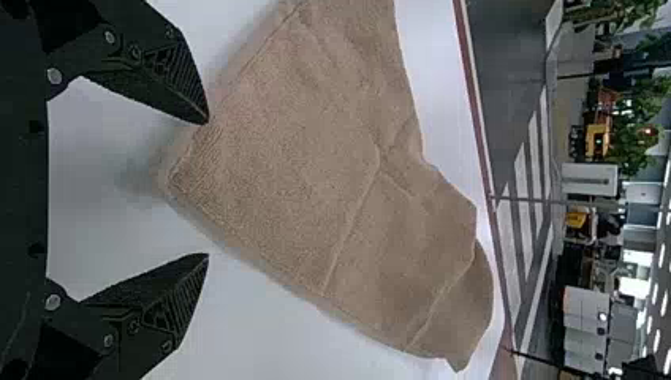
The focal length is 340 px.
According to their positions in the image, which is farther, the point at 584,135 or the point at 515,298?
the point at 584,135

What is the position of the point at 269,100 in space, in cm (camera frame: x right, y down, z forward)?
(-5.3, -7.2, 27.9)

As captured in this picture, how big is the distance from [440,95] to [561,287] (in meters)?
8.82

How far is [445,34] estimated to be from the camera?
51.0 cm

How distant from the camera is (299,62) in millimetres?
300

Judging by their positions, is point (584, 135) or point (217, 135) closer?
point (217, 135)

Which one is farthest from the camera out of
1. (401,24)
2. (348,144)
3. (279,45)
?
(401,24)

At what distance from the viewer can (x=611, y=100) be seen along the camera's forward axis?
9.14 meters

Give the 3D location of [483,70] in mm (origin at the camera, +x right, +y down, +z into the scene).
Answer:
(1389, -1110, 3203)

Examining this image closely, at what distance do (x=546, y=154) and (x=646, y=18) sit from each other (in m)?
3.66

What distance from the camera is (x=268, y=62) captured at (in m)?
0.28

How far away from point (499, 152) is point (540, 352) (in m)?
5.10

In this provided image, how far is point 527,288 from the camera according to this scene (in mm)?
5426

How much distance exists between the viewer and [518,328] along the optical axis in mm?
5038

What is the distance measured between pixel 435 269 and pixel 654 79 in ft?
40.17

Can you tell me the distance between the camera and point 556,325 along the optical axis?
7.21m

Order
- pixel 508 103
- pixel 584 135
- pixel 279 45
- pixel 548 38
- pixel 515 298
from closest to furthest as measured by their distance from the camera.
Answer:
1. pixel 279 45
2. pixel 508 103
3. pixel 515 298
4. pixel 548 38
5. pixel 584 135

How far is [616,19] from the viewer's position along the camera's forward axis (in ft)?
22.21

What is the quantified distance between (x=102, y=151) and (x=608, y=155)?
34.689 feet

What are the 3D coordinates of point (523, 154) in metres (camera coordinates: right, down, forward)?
(2.575, -0.470, 4.684)

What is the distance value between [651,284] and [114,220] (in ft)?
39.80

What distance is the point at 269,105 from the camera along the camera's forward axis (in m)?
0.28

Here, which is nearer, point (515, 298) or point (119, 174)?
point (119, 174)
